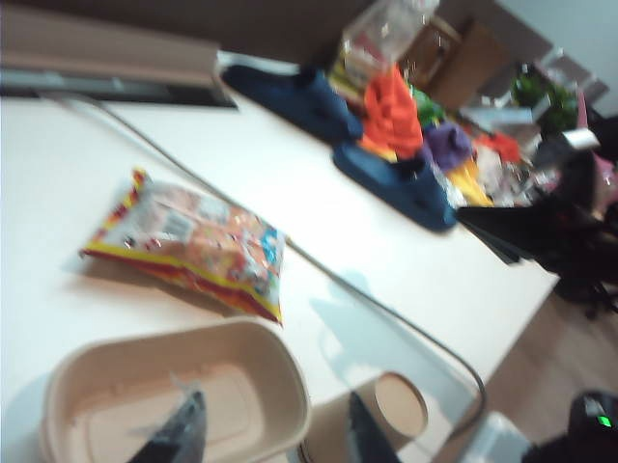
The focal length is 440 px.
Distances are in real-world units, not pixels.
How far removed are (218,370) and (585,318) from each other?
3292 millimetres

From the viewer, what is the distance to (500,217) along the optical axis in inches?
16.09

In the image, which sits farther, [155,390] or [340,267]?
[340,267]

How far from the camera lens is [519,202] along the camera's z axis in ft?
3.693

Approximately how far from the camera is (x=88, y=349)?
29.3cm

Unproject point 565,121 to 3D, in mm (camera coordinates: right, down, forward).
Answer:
(787, -355, 1398)

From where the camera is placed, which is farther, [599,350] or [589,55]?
[589,55]

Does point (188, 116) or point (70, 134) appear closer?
point (70, 134)

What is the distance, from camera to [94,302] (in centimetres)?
37.2

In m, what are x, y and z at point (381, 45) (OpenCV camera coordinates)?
(0.133, -0.385, 0.906)

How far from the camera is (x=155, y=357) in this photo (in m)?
0.336

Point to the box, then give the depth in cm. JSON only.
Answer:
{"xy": [145, 387], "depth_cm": 34.3}

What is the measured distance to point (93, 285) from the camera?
382mm

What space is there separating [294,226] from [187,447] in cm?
51.9

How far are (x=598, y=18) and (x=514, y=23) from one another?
2.775 metres

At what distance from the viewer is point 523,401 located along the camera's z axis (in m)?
1.983

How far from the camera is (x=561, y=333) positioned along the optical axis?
8.778 ft

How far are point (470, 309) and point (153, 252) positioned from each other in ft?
1.696
